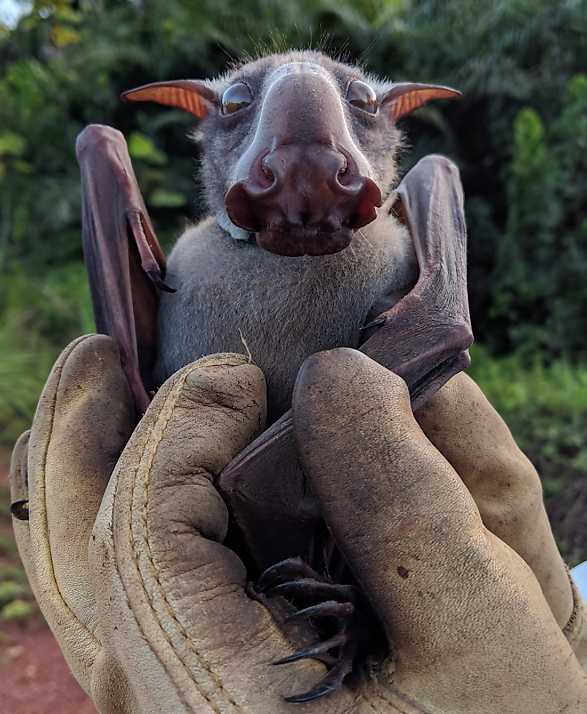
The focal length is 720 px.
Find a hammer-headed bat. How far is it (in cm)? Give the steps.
Position in the image: (283, 262)
Opposite edges: (288, 55), (305, 696)
Apparent size = √((305 − 288)² + (696 − 55)²) = 641 px
True size ≈ 23.0 cm
Depth = focal length × true size ÷ apparent size = 720 × 23.0 ÷ 641 = 25.8 cm
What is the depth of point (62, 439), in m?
0.250
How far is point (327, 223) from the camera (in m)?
0.208
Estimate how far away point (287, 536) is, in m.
0.231
